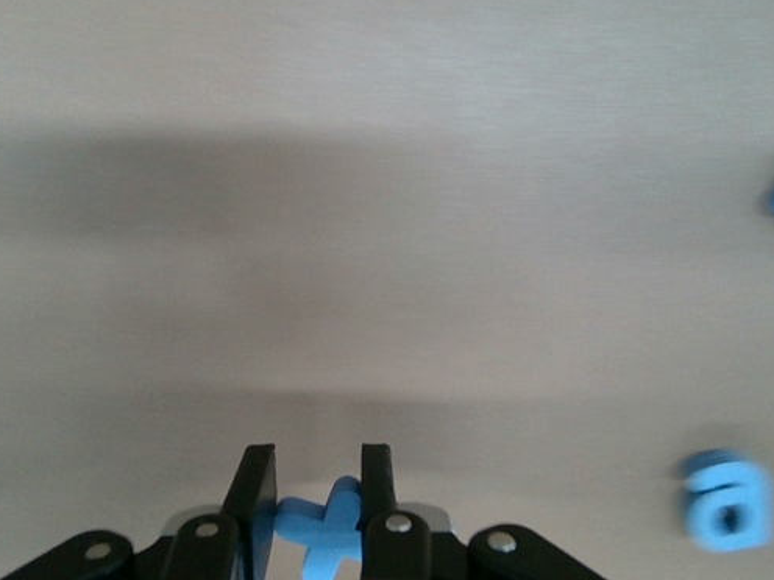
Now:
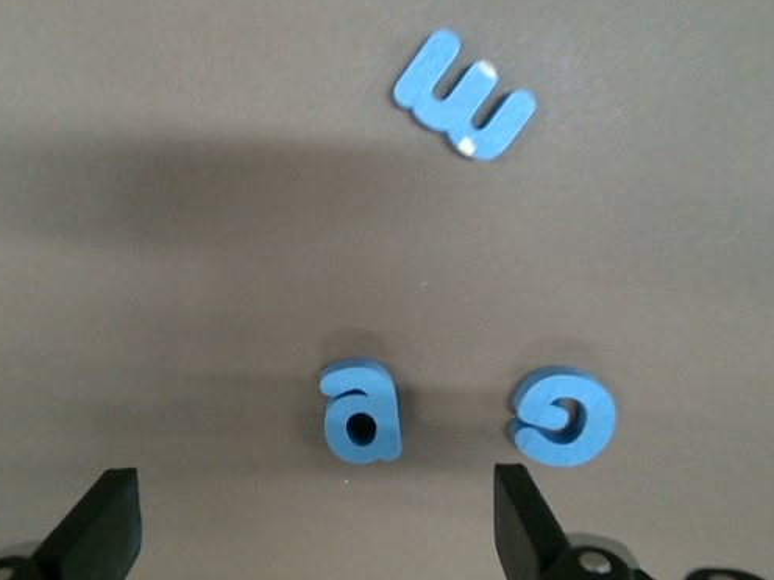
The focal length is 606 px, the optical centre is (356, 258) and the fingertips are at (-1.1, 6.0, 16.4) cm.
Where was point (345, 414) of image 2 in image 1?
[716, 507]
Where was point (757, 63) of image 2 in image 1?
out of view
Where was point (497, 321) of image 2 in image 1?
out of view
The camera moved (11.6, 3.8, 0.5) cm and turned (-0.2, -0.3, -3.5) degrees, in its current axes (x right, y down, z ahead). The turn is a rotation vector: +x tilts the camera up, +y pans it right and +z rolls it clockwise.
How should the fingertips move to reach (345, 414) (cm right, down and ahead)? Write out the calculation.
In image 1: (716, 507)
Lens distortion: small
With the camera's turn undone = (716, 507) rotated by (0.2, 0.3, 3.5) degrees = (704, 527)
Shift in x = 704 − 345 = 359 px
Pixels from centre = 704 − 356 = 348 px
Depth = (focal length × move right − pixels from centre × move ahead) ÷ shift = (606 × 11.6 − 348 × 0.5) ÷ 359 = (7029.6 − 174) ÷ 359 = 6855.6 ÷ 359 = 19.1 cm
Right of the camera = (x − centre x) × depth ÷ focal length = (345 − 356) × 19.1 ÷ 606 = -0.3 cm
Down from the camera = (y − centre y) × depth ÷ focal length = (414 − 258) × 19.1 ÷ 606 = 4.9 cm
From the fingertips = (right, down, depth) − fingertips = (-0.3, 4.9, 19.1) − (-1.1, 6.0, 16.4) = (0.8, -1.1, 2.7) cm
Between the fingers? no
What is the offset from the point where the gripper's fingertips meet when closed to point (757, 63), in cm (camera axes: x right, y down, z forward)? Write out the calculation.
In image 1: out of view, so can't triangulate
Depth by eye ≈ 17.4 cm
Right of the camera ≈ 11.7 cm
Down from the camera ≈ -5.7 cm
From the fingertips = (right, down, depth) − fingertips = (11.7, -5.7, 17.4) − (-1.1, 6.0, 16.4) = (12.8, -11.7, 1.0) cm
Between the fingers? no
